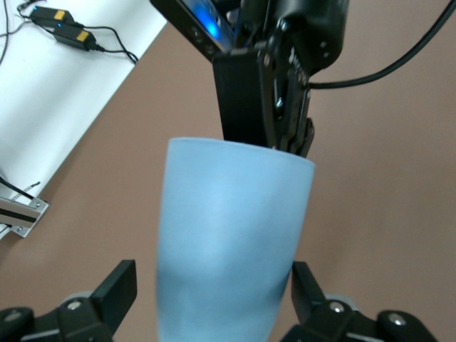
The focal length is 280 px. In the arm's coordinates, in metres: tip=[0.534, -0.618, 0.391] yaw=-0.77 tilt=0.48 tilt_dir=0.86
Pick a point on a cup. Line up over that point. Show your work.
Cup: at (228, 243)
Spot straight below the gripper: (212, 278)
Gap right in the picture ≈ 0.012 m
Gap up in the picture ≈ 0.013 m
Picture right, in the arm's axes = (cos(yaw), sin(yaw)) = (cos(-0.77), sin(-0.77)) = (0.718, -0.696)
Picture up, in the arm's axes = (-sin(yaw), cos(yaw)) = (0.696, 0.718)
Move = gap right × picture right + gap up × picture up = 0.012 × (0.718, -0.696) + 0.013 × (0.696, 0.718) = (0.018, 0.001) m
Goal = tip + move = (0.534, -0.618) + (0.018, 0.001) = (0.552, -0.617) m
Length of the move = √(0.018² + 0.001²) = 0.018 m
Lined up before moving (within 0.02 m)? 0.018 < 0.02, so yes
